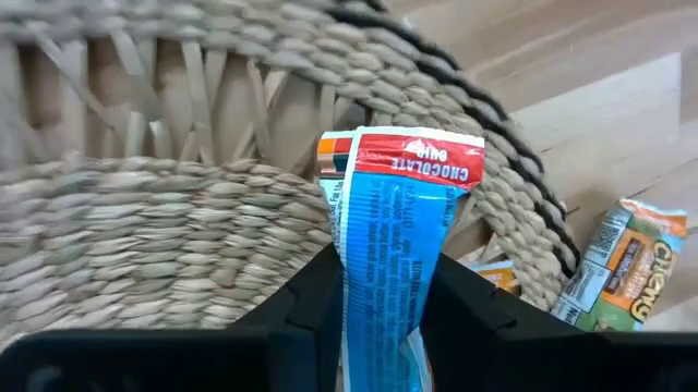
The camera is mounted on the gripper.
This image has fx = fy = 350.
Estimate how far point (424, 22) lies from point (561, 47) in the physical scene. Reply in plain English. Approximately 60 millimeters.
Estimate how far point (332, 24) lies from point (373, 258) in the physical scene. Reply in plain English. Approximately 78 millimeters.
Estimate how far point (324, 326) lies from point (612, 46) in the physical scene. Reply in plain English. Approximately 164 millimeters.
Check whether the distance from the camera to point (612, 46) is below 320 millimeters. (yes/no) yes
